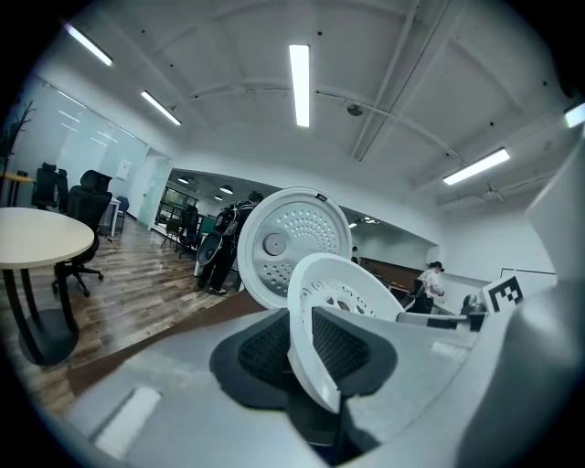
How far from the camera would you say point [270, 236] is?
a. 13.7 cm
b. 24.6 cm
b.
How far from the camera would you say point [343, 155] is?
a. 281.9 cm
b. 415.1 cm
a.
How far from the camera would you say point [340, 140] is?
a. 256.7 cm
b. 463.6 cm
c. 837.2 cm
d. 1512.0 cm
a.
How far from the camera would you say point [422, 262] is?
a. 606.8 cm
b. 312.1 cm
b.
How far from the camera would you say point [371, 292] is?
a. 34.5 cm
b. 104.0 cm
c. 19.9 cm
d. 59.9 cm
c.
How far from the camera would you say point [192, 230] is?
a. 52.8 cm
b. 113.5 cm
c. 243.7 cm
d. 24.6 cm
c.
